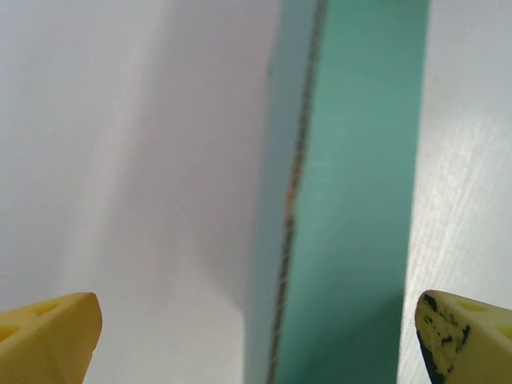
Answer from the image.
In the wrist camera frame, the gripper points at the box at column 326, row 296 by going up.
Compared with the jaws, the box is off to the right.
